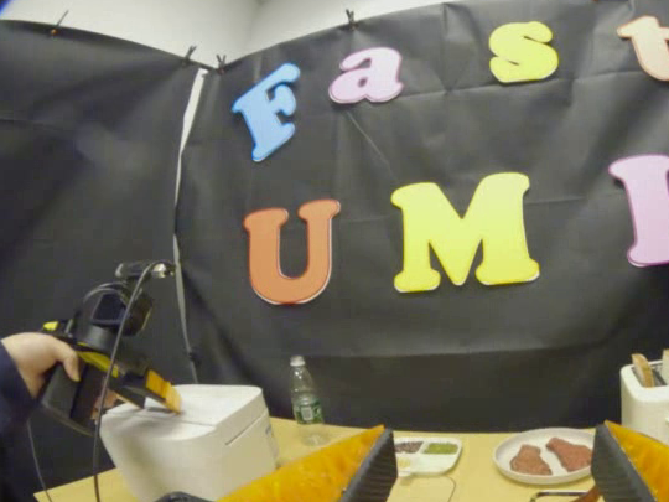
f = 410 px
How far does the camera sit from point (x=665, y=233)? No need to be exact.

66 centimetres

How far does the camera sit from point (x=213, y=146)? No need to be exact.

125 centimetres

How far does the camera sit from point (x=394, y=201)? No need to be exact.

103 centimetres

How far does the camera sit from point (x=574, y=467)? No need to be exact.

48 centimetres

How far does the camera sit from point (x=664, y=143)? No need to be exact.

68 centimetres

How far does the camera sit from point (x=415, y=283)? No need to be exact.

97 centimetres

